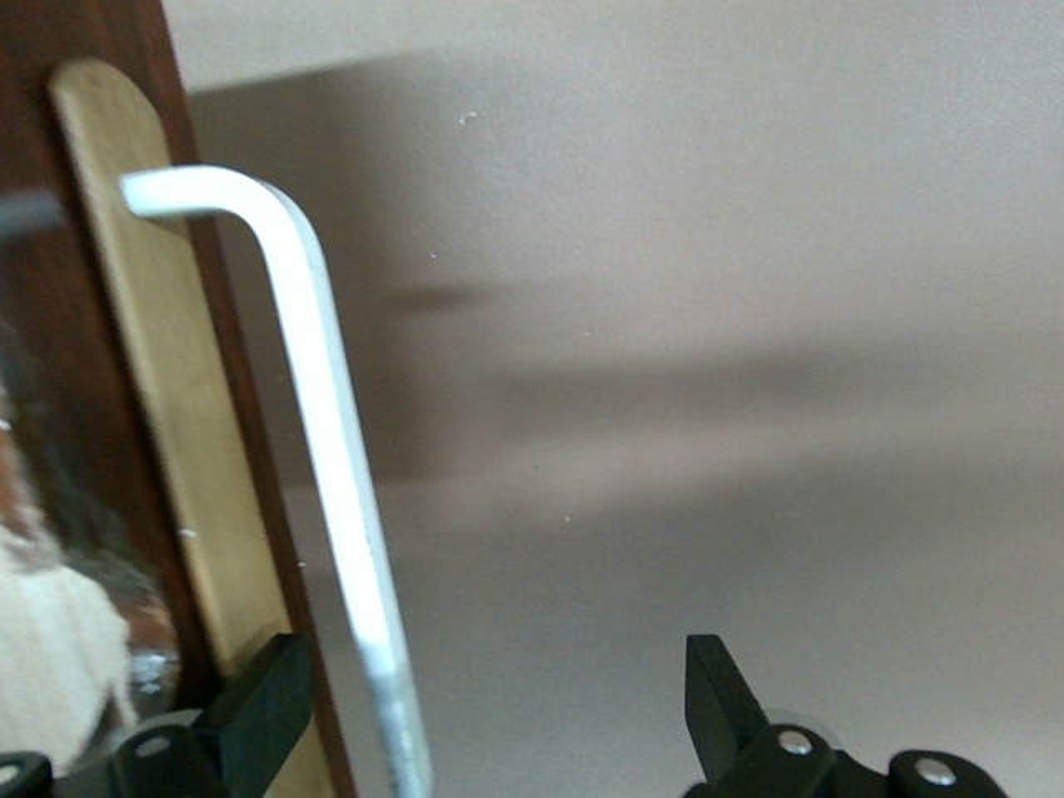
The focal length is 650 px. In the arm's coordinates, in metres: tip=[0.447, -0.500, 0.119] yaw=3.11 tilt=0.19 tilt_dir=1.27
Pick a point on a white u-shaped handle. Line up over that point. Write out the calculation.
White u-shaped handle: at (183, 190)
Going straight down, the gripper lands at: (528, 469)
Gap right in the image ≈ -0.057 m
Gap up in the image ≈ 0.112 m
Image right, in the arm's axes = (cos(yaw), sin(yaw)) = (cos(3.11), sin(3.11)) = (-1.000, 0.032)
Image up, in the arm's axes = (-sin(yaw), cos(yaw)) = (-0.032, -1.000)
Move = gap right * image right + gap up * image up = -0.057 * (-1.000, 0.032) + 0.112 * (-0.032, -1.000) = (0.053, -0.114) m
Goal = tip + move = (0.447, -0.500) + (0.053, -0.114) = (0.500, -0.614) m
Length of the move = sqrt(0.053^2 + (-0.114)^2) = 0.126 m
Lined up before the move (within 0.02 m)? 0.126 >= 0.02, so no
